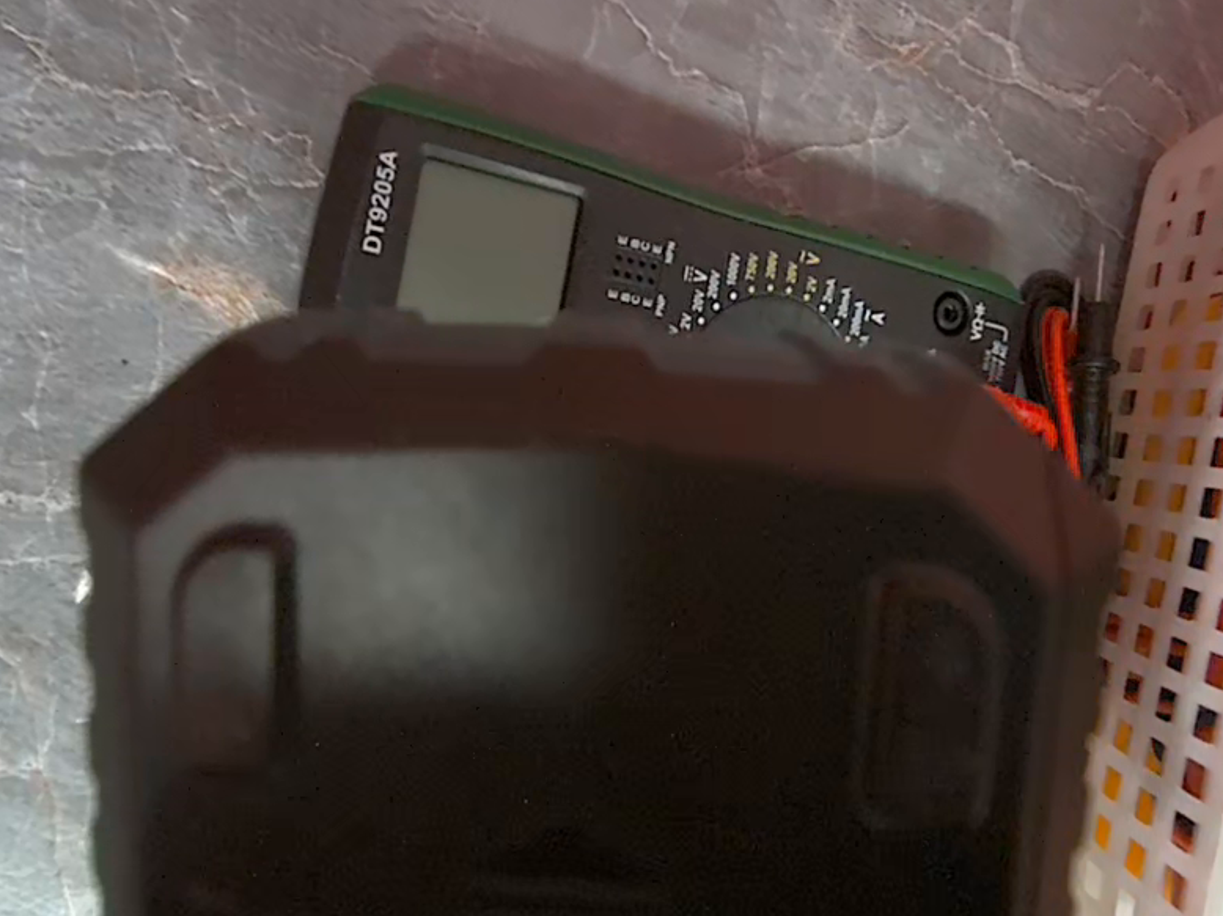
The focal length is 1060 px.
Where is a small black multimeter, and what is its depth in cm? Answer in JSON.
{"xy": [481, 220], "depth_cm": 22.1}
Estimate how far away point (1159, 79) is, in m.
0.296
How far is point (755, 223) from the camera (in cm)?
23.7
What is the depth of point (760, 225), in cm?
23.7
